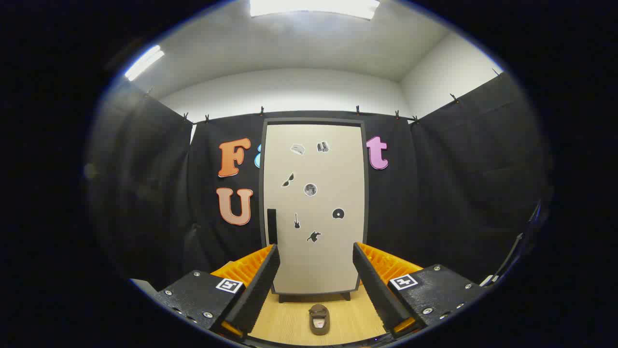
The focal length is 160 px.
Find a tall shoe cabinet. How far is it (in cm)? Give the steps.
Position in the image: (313, 207)
Endpoints: (260, 209), (367, 209)
Size in the image = 367 - 260 = 107 px
Actual size: about 36.3 cm
Distance from the camera = focal length * actual size / size in the image = 160 * 36.3 / 107 = 54.3 cm
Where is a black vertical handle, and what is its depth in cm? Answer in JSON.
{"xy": [272, 225], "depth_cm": 47.3}
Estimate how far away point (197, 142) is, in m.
0.996
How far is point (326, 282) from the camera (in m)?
0.499
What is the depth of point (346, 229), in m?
0.508
